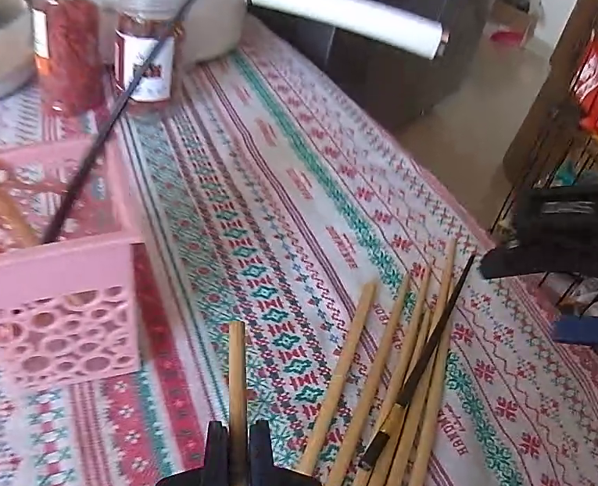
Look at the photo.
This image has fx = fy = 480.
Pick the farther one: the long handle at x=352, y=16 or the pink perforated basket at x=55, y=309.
The long handle
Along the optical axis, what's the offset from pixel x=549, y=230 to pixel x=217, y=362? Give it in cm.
About 6.4 centimeters
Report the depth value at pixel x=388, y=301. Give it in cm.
About 31.1 centimeters
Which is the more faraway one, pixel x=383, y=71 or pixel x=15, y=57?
Pixel x=383, y=71
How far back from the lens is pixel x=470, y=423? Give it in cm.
About 25.2 centimeters
